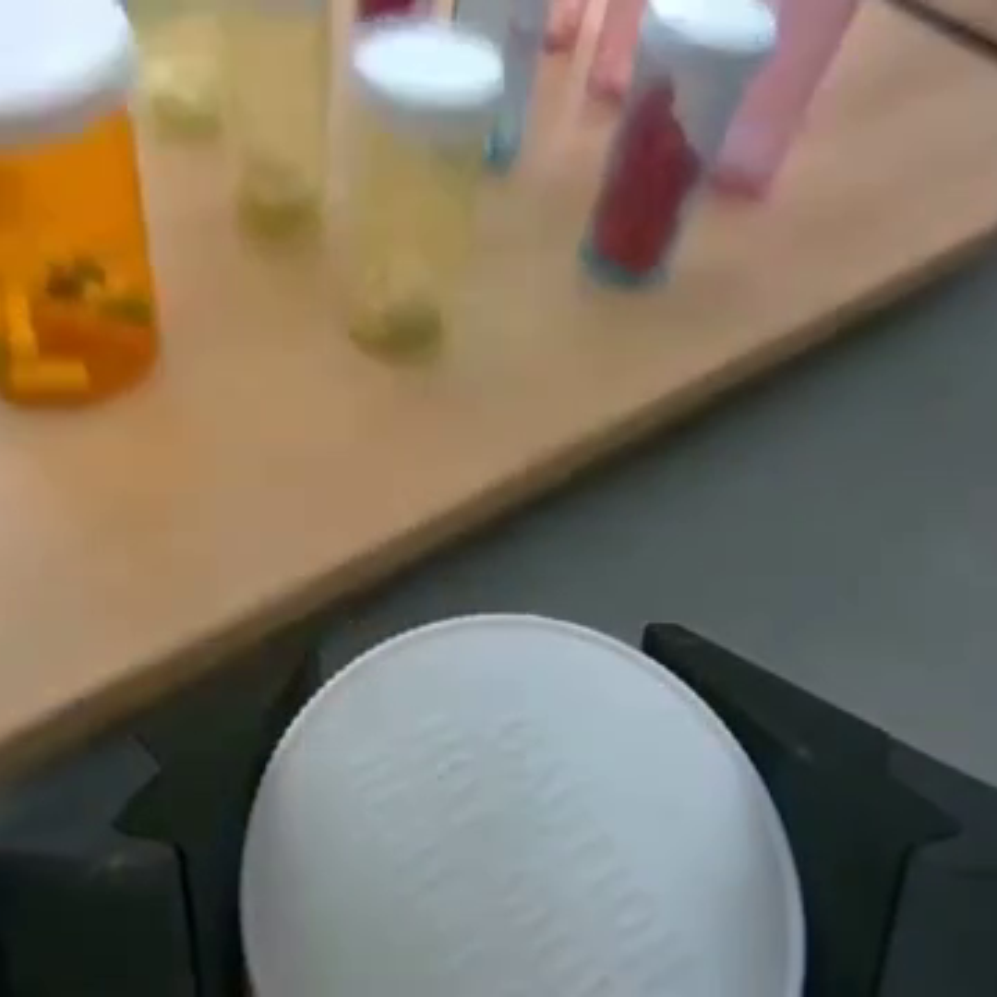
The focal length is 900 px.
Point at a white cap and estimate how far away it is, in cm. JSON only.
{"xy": [427, 67], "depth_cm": 21.2}
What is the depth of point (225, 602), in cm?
19.3
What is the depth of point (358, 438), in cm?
22.5
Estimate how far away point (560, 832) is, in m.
0.083
